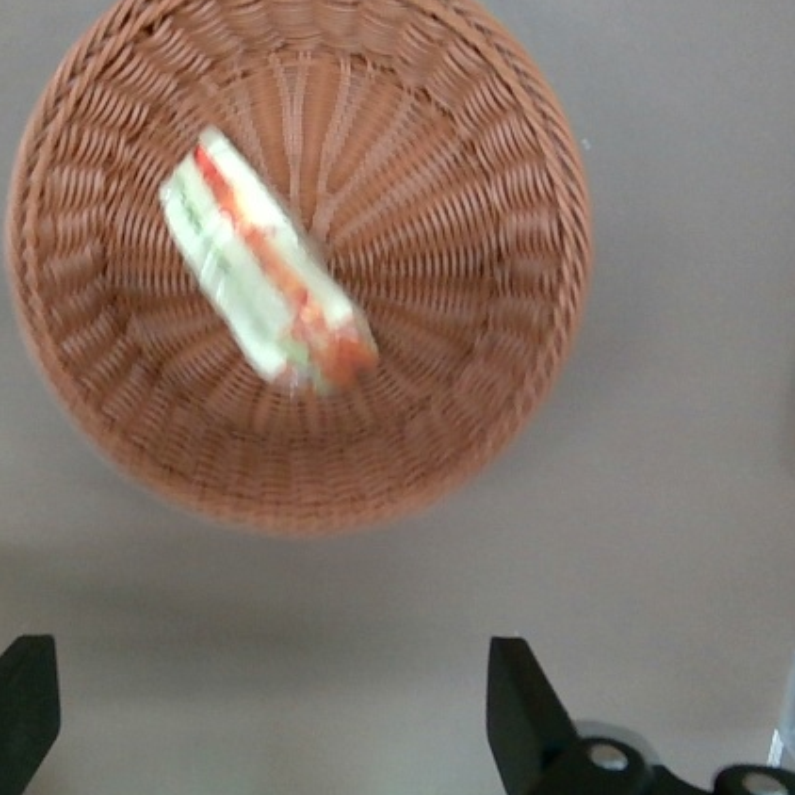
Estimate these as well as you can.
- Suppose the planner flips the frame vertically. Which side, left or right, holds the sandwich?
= left
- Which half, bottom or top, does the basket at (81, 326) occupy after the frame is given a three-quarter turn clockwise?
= bottom
